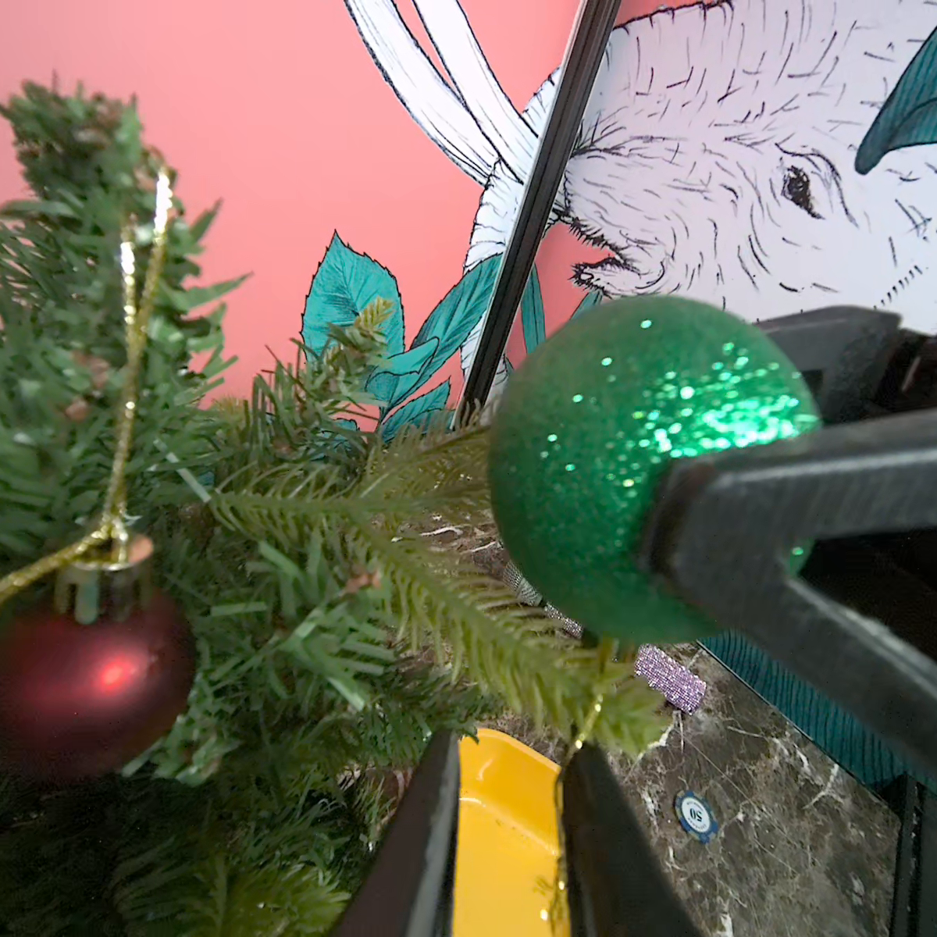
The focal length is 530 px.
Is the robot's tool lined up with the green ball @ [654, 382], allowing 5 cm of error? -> no
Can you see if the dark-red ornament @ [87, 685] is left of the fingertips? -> yes
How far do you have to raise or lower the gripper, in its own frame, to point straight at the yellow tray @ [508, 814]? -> down: 31.7 cm
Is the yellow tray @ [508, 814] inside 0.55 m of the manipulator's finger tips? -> yes
